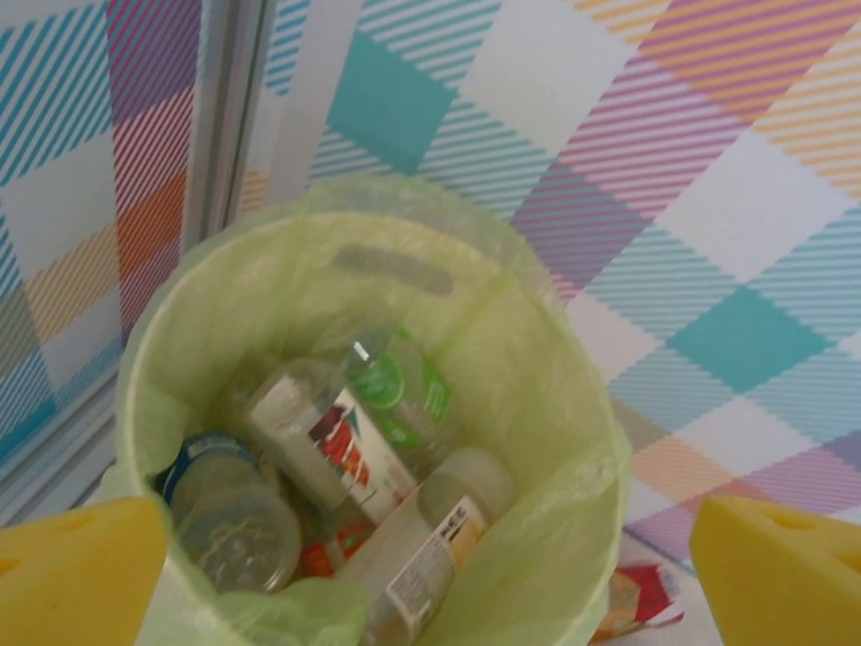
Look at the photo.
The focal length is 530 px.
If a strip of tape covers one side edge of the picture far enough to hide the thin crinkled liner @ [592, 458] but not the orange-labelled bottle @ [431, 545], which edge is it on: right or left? right
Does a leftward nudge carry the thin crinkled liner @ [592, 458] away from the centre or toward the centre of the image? toward the centre
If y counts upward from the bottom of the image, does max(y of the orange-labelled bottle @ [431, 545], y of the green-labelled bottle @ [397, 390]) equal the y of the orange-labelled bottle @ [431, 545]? no
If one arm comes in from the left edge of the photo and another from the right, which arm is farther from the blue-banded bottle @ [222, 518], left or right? right
